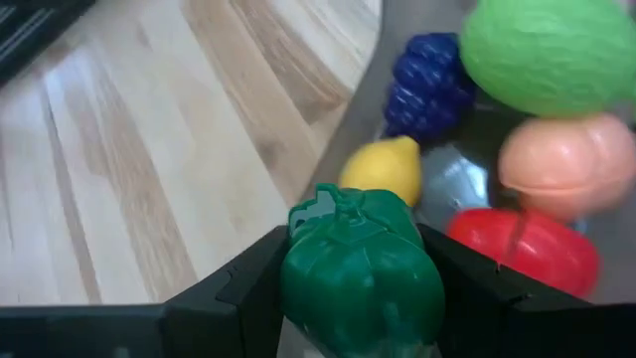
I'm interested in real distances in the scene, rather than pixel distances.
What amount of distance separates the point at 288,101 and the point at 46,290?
275 mm

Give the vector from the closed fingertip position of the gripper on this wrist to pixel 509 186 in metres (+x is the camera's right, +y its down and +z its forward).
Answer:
(0.082, -0.015, 0.046)

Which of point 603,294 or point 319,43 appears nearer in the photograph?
point 603,294

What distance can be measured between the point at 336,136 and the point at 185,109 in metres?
0.142

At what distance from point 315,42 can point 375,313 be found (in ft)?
0.748

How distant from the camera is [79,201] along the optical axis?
0.297 meters

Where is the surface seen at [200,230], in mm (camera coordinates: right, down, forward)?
(-92, 39, 248)

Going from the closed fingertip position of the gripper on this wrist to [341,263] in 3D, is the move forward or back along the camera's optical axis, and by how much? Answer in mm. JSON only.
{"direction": "back", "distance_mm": 34}

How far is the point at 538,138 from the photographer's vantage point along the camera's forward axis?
0.473 ft

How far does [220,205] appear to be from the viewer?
9.74 inches

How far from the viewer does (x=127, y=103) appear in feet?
1.001

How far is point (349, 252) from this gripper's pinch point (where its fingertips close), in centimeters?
3.2

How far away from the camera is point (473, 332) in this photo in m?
0.071

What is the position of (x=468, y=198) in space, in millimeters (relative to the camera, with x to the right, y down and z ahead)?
(89, 11, 192)

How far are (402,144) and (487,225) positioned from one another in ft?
0.188

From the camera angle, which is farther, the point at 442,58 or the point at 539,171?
the point at 442,58

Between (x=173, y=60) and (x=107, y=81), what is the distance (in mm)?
82

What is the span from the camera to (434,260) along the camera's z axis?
0.284 ft

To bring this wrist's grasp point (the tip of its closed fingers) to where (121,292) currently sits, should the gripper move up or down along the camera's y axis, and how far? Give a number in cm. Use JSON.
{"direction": "down", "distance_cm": 7.3}

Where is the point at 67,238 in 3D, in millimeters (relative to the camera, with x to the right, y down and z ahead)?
(-231, 53, 292)

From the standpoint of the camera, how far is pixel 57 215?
302 mm

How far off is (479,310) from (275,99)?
21.6cm

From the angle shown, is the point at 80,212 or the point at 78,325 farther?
the point at 80,212

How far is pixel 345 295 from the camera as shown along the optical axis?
7.2cm

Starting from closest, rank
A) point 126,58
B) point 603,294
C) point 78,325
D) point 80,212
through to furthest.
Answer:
point 78,325 → point 603,294 → point 80,212 → point 126,58

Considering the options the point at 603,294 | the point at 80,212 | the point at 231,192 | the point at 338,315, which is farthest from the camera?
the point at 80,212

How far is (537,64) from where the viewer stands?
0.128 meters
